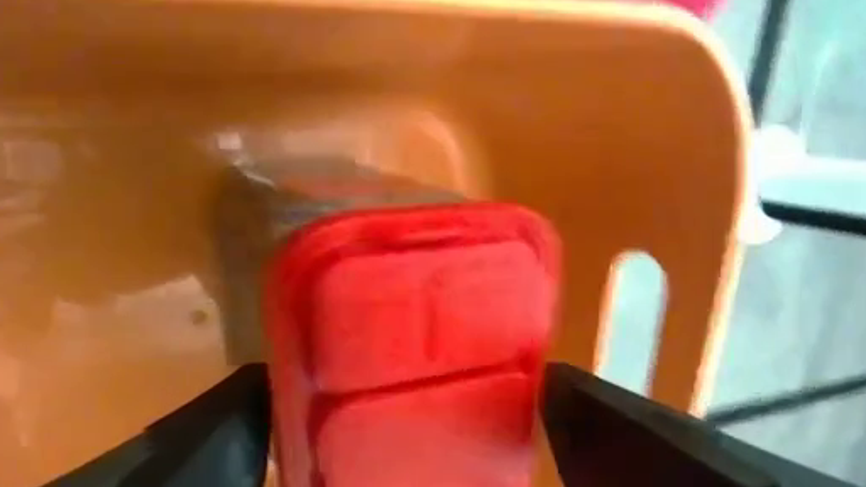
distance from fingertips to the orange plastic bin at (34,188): 10.4 cm
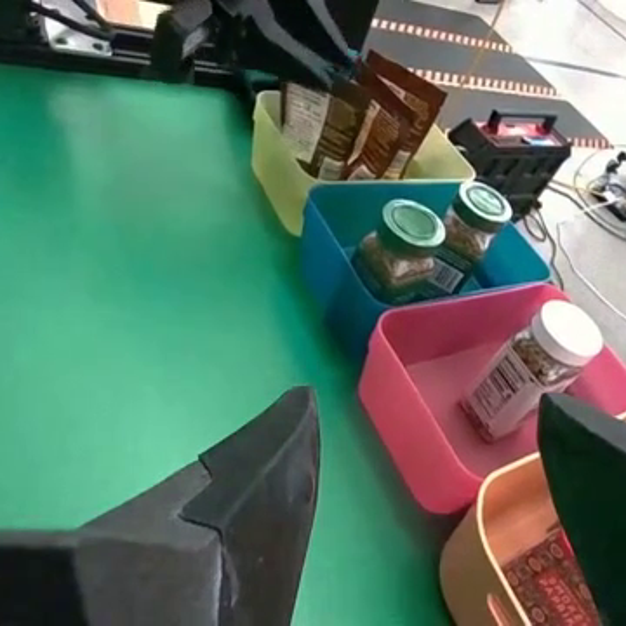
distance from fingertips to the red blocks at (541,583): 25.1 cm
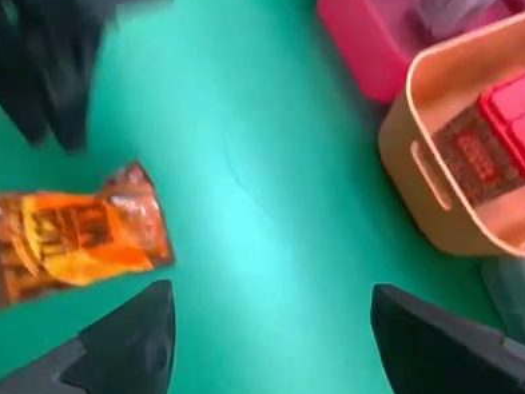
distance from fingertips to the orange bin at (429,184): 21.5 cm
